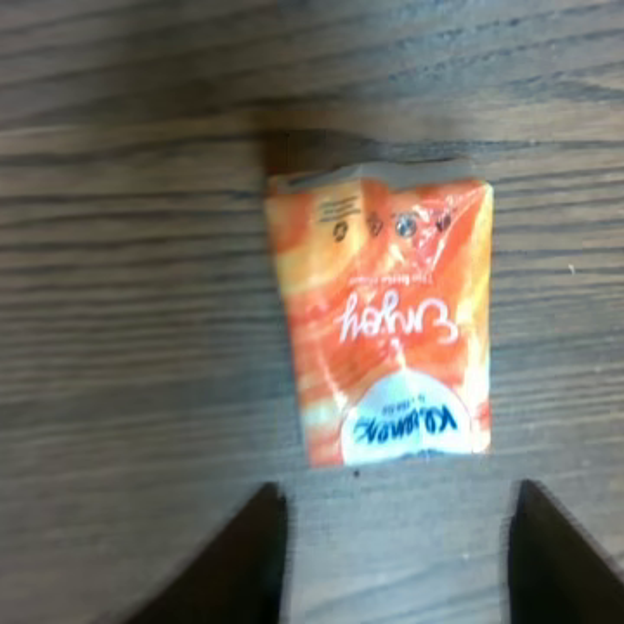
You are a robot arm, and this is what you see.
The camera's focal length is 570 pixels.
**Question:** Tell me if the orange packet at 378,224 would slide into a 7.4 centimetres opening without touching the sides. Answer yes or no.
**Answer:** yes

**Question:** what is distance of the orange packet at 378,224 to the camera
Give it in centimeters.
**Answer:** roughly 12 centimetres

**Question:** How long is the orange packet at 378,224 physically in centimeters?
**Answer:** roughly 8 centimetres

